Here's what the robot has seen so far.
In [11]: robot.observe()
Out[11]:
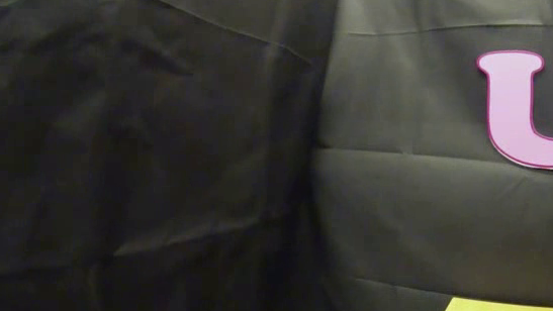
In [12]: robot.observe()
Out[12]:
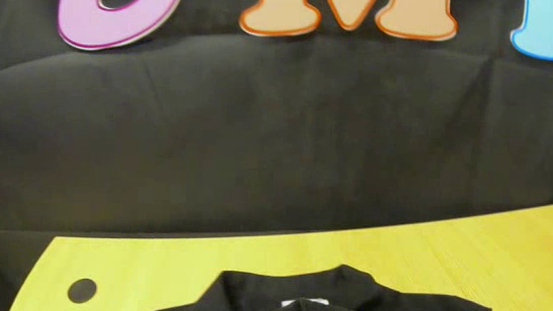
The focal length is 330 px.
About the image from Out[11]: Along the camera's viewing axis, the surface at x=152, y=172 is 17 in out.
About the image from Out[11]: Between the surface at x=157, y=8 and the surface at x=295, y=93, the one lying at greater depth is the surface at x=295, y=93.
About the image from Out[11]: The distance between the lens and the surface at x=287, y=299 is 28 in.
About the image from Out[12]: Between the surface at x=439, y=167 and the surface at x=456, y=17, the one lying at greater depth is the surface at x=439, y=167.
